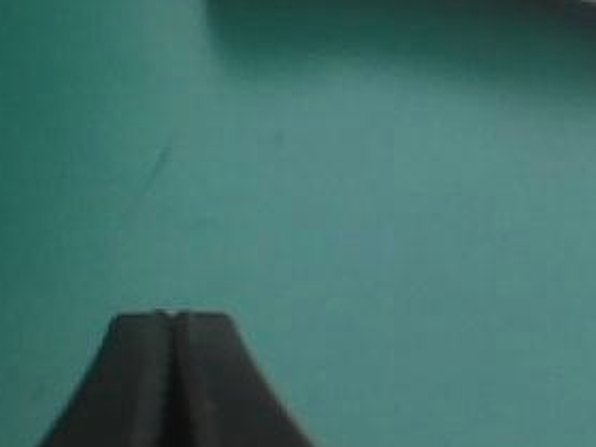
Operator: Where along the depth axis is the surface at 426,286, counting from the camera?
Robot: 31cm
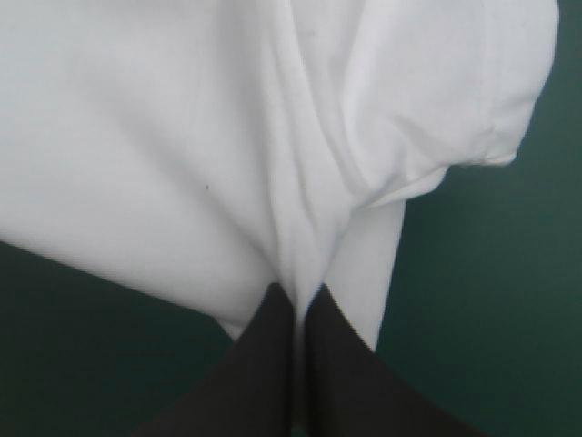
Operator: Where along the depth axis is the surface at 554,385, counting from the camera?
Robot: 21cm
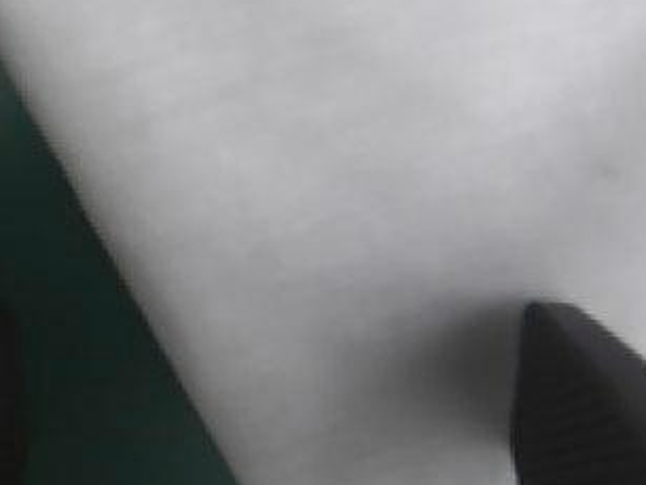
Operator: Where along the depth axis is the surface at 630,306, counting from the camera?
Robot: 13cm
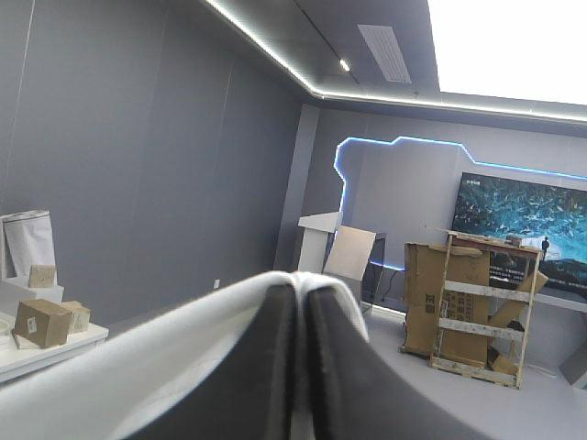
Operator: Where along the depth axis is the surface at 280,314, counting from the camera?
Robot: 10cm
